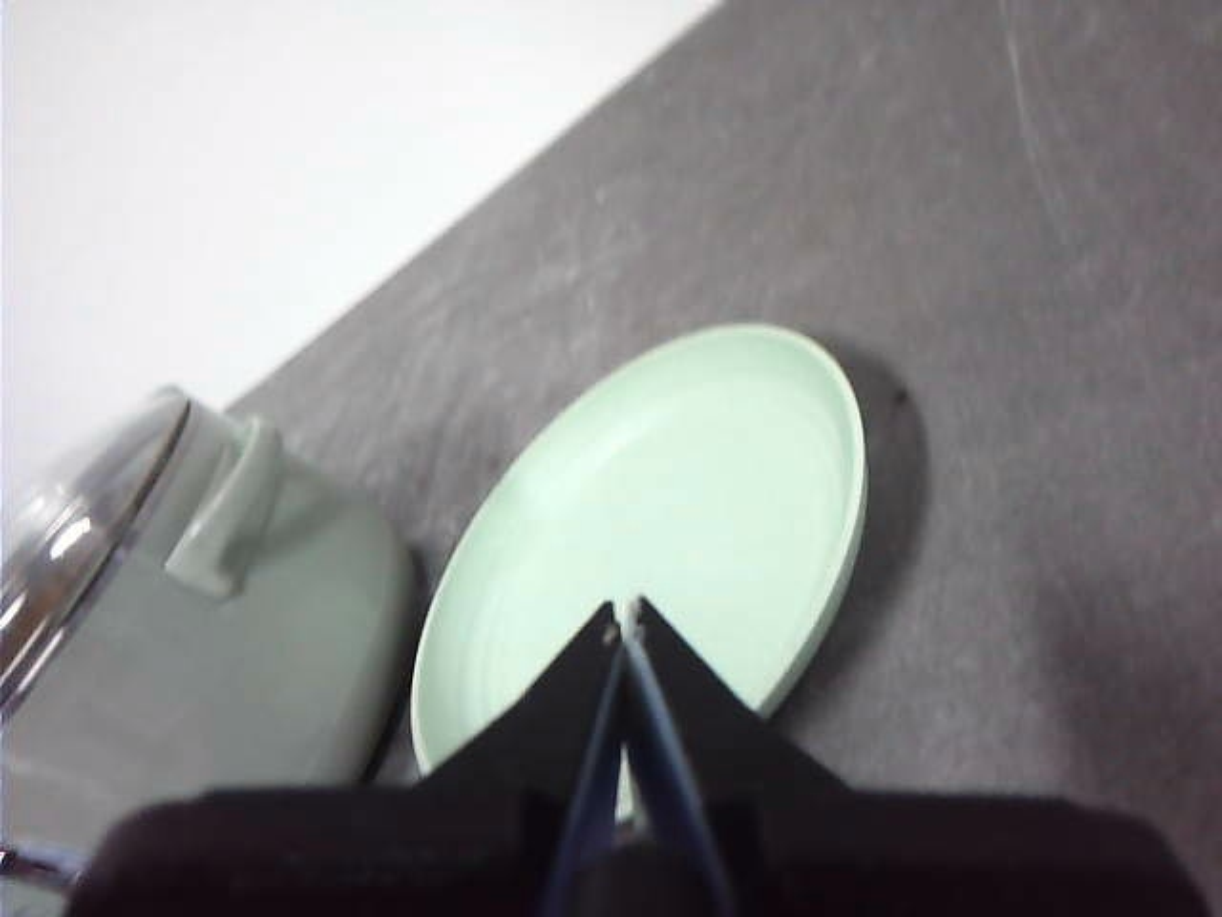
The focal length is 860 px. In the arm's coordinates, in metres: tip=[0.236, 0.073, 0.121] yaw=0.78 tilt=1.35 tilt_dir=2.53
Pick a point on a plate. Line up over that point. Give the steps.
Plate: at (745, 478)
Going straight down, the gripper lands at: (941, 898)
Error right in the image ~ -0.023 m
Error up in the image ~ 0.150 m
Image right, in the arm's axes = (cos(yaw), sin(yaw)) = (cos(0.78), sin(0.78)) = (0.711, 0.703)
Image up, in the arm's axes = (-sin(yaw), cos(yaw)) = (-0.703, 0.711)
Move = error right * image right + error up * image up = -0.023 * (0.711, 0.703) + 0.150 * (-0.703, 0.711) = (-0.122, 0.090) m
Goal = tip + move = (0.236, 0.073) + (-0.122, 0.090) = (0.114, 0.163) m
Distance to move = sqrt((-0.122)**2 + 0.090**2) = 0.152 m
Lined up before the move (within 0.02 m)? 0.152 >= 0.02, so no
